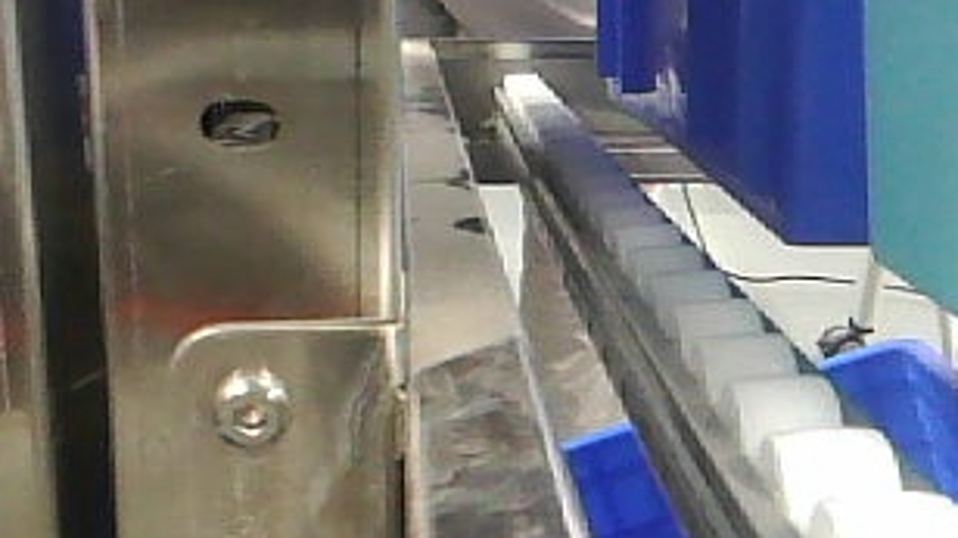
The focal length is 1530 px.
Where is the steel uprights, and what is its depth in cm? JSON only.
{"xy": [231, 10], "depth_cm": 24.0}
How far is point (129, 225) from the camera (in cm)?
25.2
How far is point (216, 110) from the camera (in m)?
0.24
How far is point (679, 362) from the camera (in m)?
0.41
